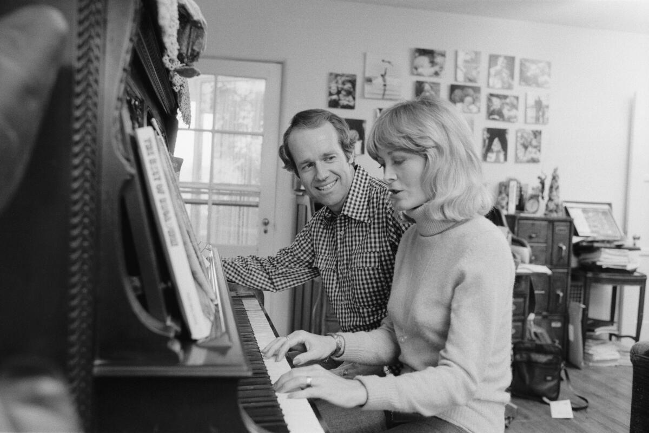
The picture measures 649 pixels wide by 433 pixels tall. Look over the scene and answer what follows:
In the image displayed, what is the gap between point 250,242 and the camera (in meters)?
4.60

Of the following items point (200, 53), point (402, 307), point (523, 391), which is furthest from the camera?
point (523, 391)

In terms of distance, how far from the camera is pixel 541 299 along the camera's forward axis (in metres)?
4.43

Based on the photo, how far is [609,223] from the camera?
4.91 metres

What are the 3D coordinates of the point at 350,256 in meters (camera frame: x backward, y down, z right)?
(-1.78, 0.13, 0.09)

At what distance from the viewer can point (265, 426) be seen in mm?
894

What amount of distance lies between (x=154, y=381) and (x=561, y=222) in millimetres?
4368

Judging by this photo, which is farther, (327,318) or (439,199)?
(327,318)

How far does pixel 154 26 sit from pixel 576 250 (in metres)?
4.68

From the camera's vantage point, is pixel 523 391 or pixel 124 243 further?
pixel 523 391

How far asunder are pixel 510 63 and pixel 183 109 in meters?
4.02

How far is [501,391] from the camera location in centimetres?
133

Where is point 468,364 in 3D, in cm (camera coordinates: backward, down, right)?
(-115, 32, 31)

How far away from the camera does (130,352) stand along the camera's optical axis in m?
0.71

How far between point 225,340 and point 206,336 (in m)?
0.03

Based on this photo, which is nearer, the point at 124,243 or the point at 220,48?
the point at 124,243

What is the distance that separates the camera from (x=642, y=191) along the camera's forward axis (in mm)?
5129

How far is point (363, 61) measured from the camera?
15.3ft

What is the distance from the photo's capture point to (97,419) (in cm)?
72

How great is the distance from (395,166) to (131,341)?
2.83 ft

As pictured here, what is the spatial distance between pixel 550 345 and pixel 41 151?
3628 mm

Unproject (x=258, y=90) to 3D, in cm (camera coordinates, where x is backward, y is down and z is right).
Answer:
(-457, -110, -58)

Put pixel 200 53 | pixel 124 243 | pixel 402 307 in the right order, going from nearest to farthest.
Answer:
pixel 124 243
pixel 200 53
pixel 402 307
